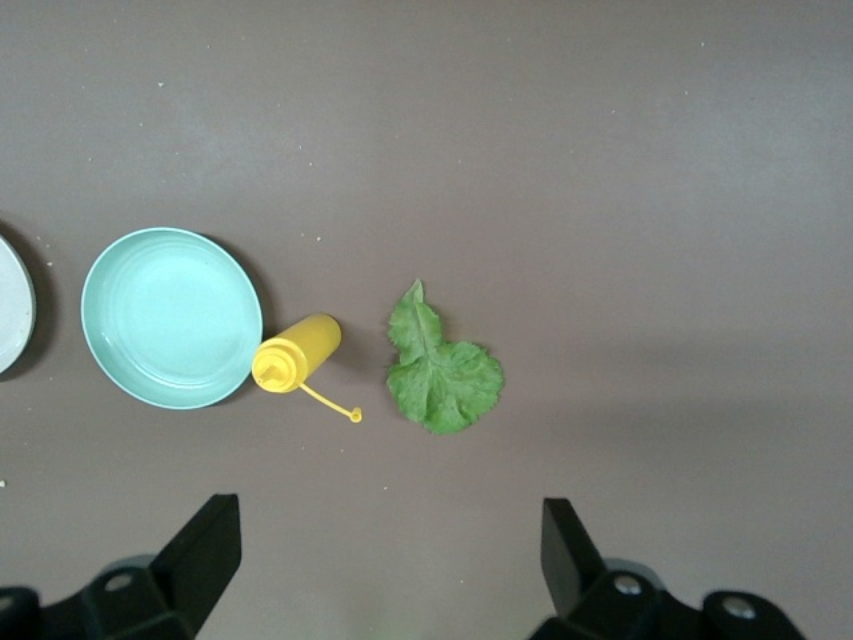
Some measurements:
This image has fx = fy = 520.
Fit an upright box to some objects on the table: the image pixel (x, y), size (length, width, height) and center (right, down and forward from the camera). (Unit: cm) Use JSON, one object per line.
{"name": "yellow squeeze bottle", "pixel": [283, 363], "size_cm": [9.8, 4.4, 15.3], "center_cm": [-9.4, 4.1, 49.5]}
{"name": "green leaf", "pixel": [441, 386], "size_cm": [15.4, 10.7, 2.0], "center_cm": [0.6, 5.2, 56.0]}

